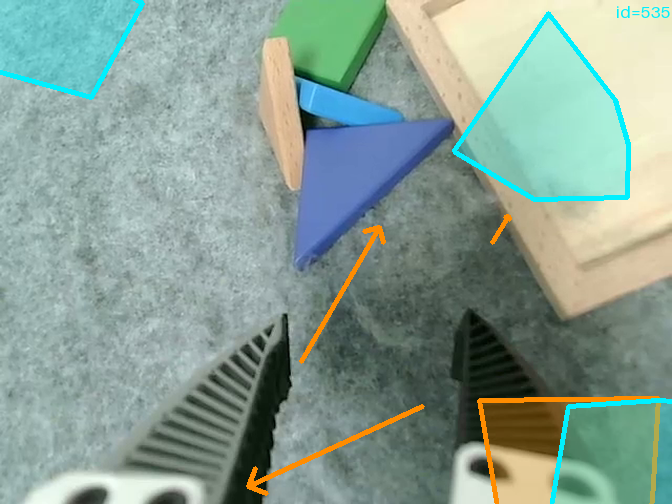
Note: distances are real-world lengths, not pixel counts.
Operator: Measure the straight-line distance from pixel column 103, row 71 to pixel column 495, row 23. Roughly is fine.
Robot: About 14 centimetres apart.
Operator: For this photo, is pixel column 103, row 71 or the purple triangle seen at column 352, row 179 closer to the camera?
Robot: The purple triangle seen at column 352, row 179, it seems.
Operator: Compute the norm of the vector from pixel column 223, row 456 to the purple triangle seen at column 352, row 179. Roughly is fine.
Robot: approx 8 centimetres
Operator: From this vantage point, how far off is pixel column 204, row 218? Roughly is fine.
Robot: I'd say 15 centimetres.
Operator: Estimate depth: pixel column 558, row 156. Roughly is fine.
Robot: The camera is 13 centimetres from pixel column 558, row 156.
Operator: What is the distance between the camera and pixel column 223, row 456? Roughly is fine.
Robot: It's about 8 centimetres away.
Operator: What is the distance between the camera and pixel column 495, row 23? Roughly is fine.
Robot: Close to 14 centimetres.
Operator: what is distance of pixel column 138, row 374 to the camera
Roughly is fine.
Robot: Looks like 15 centimetres.
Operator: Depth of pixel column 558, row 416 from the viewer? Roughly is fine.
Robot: Around 9 centimetres.
